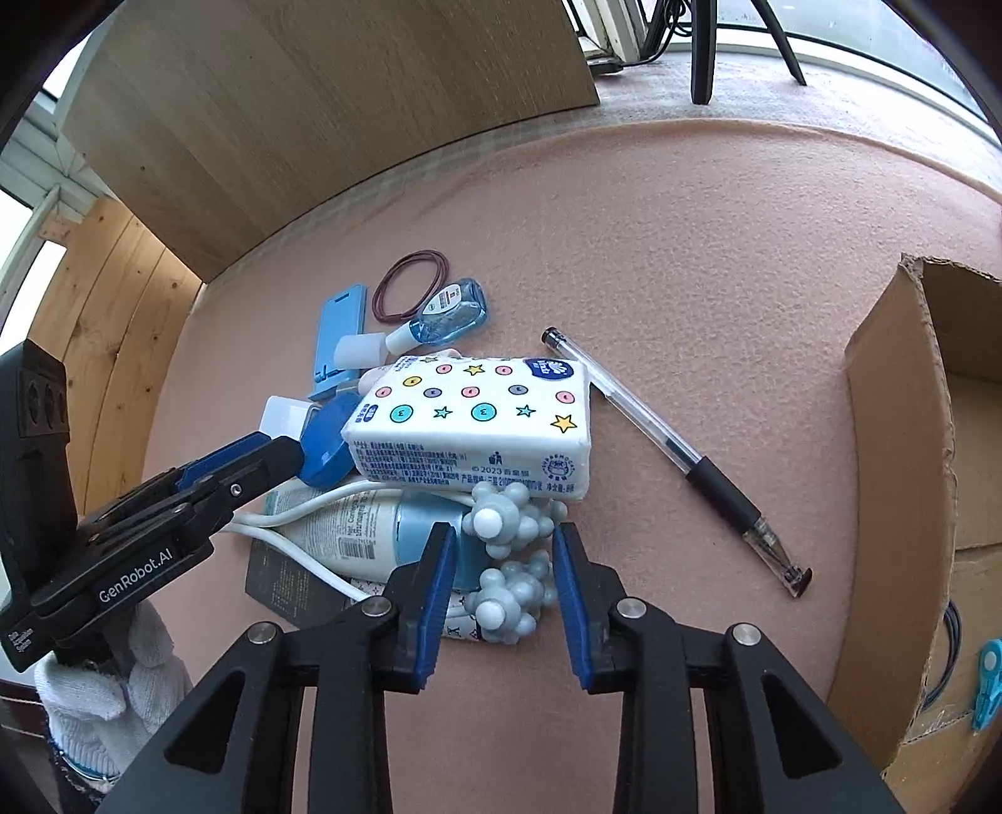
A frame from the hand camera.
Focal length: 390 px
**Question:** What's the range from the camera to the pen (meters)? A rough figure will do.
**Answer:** 0.13

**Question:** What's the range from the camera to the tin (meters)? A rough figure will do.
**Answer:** 0.16

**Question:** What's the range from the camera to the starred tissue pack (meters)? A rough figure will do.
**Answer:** 0.11

